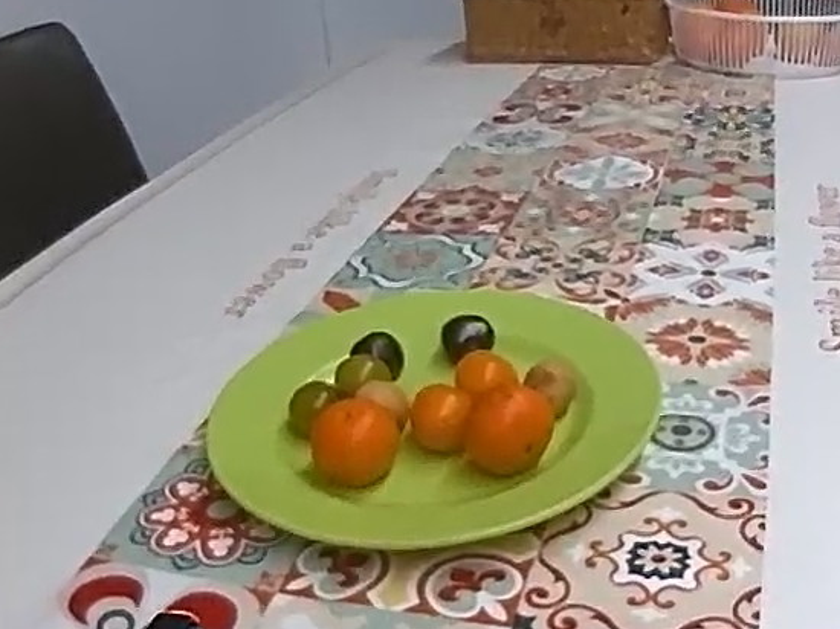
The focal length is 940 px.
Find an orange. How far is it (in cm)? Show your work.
Pixel: (509, 429)
Endpoints: (495, 473), (524, 386)
Apparent size = sqrt((524 - 495)^2 + (473 - 386)^2) = 92 px
True size ≈ 4.0 cm
Depth = focal length * true size / apparent size = 940 * 4.0 / 92 = 40.9 cm
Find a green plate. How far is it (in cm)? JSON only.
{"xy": [432, 506], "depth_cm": 40.0}
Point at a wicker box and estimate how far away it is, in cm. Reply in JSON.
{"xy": [585, 16], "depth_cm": 113.0}
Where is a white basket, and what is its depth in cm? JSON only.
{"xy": [738, 29], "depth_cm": 104.2}
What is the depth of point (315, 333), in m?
0.522
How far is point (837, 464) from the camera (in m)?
0.421
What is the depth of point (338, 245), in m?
0.683
